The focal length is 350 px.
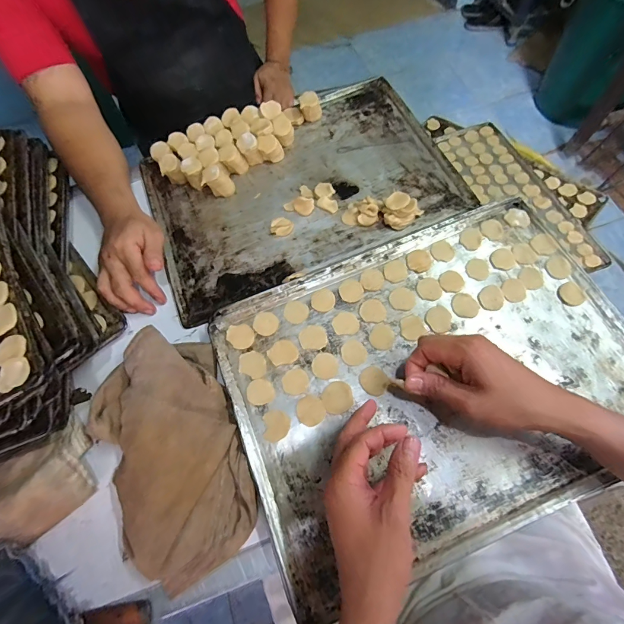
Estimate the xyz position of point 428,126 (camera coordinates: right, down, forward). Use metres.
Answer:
(0.306, -0.488, 0.926)

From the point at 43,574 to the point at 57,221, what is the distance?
1.473 feet

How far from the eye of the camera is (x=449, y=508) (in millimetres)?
351

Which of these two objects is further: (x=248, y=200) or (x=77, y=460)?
(x=248, y=200)

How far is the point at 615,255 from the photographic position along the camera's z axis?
1340mm

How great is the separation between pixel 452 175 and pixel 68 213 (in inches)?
23.39

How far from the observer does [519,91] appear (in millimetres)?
1716

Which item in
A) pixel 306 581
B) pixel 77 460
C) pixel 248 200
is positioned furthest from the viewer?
pixel 248 200

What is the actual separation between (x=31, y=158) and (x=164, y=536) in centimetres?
55.3

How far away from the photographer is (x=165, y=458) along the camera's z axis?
0.367 m

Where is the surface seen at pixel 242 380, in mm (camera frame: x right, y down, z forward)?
(-82, 81, 418)

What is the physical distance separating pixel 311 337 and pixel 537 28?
231.9 centimetres

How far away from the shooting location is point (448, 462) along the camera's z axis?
369mm

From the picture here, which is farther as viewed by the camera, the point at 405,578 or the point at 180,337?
the point at 180,337

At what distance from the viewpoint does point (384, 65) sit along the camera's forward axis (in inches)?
73.16

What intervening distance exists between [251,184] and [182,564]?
504 millimetres

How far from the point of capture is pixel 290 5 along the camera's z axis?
2.516 ft

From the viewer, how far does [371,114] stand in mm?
605

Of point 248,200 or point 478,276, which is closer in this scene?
point 478,276

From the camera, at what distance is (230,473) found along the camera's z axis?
386 mm

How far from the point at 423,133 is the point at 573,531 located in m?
0.625

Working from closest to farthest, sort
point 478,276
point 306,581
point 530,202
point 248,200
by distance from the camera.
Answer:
1. point 306,581
2. point 478,276
3. point 248,200
4. point 530,202

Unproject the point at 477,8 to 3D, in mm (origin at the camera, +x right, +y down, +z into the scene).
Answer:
(945, -1729, 2012)
